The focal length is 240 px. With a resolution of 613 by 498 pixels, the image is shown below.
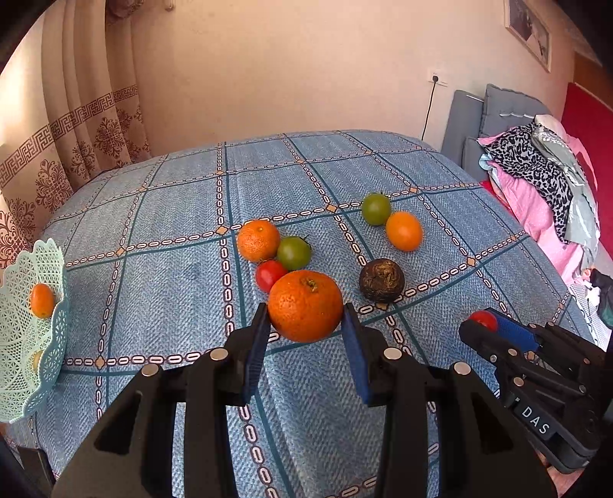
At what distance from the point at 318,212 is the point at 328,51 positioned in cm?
98.7

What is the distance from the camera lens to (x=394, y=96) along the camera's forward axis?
0.98m

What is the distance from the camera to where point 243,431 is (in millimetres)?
118

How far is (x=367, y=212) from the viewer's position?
24.4 cm

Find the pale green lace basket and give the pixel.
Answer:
(58, 333)

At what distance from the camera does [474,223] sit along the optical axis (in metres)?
0.26

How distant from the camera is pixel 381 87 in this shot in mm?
935

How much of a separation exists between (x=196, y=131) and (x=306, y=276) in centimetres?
105.6

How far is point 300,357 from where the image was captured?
157 mm

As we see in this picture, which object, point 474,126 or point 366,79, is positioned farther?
point 474,126

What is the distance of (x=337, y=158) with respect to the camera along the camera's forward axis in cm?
36.8

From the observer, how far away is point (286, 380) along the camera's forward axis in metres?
0.14

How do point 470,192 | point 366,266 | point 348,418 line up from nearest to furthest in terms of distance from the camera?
point 348,418, point 366,266, point 470,192

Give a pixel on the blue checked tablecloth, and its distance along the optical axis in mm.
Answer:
(165, 276), 195 mm

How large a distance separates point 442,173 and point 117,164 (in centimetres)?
86.6

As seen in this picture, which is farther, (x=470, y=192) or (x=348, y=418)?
(x=470, y=192)

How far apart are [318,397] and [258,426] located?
0.149 ft

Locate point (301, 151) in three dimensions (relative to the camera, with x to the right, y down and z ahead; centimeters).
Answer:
(-0.4, -17.3, 38.6)

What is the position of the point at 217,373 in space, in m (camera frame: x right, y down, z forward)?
(-0.029, 0.040, 0.067)
